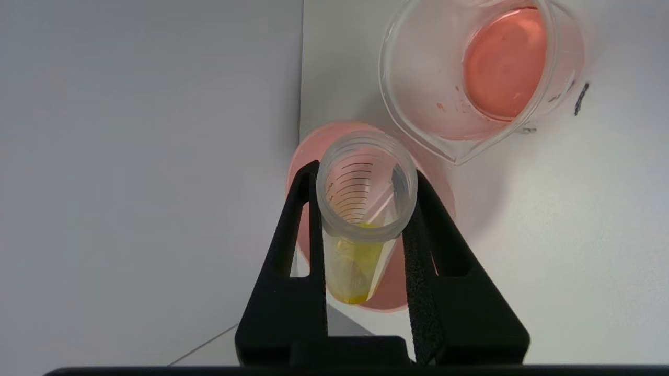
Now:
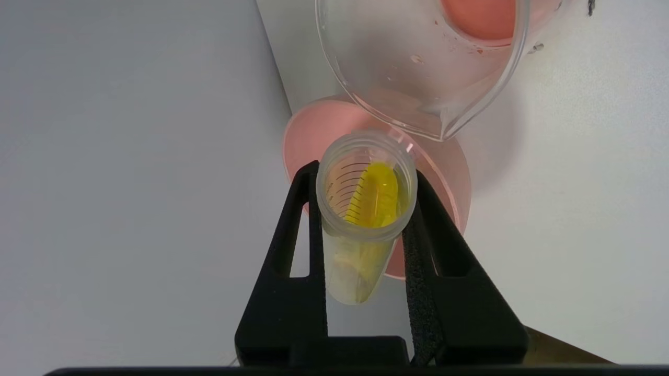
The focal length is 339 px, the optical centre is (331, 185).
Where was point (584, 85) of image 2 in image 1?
[562, 168]
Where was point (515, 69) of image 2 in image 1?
[510, 143]
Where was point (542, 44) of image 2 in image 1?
[535, 128]
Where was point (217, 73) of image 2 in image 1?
[251, 84]
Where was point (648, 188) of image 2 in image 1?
[601, 267]
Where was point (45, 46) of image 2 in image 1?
[123, 6]
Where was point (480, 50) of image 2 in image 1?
[486, 120]
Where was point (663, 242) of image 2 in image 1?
[608, 321]
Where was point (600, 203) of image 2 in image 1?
[561, 276]
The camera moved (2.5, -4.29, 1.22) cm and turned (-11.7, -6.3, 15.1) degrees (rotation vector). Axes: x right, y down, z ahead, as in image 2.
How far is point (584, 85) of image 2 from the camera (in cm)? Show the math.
Same point in image 1: (562, 168)
Lens distortion: small
Corrected for the turn = (562, 168) rotated by (11.7, 6.3, -15.1) degrees = (611, 18)
Parallax in y = 18 - 85 = -67 px
Pixels from centre = 18 - 185 = -167 px
Depth = (focal length × move down - pixels from centre × move ahead) / parallax = (339 × (-4.29) - (-167) × 1.22) / (-67) = (-1454.31 - (-203.74)) / (-67) = -1250.57 / (-67) = 18.7 cm
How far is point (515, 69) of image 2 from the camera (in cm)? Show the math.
Same point in image 1: (510, 143)
Lens distortion: small
Corrected for the turn = (510, 143) rotated by (11.7, 6.3, -15.1) degrees = (545, 7)
Parallax in y = 7 - 69 = -62 px
Pixels from centre = 7 - 185 = -178 px
Depth = (focal length × move down - pixels from centre × move ahead) / parallax = (339 × (-4.29) - (-178) × 1.22) / (-62) = (-1454.31 - (-217.16)) / (-62) = -1237.15 / (-62) = 20.0 cm
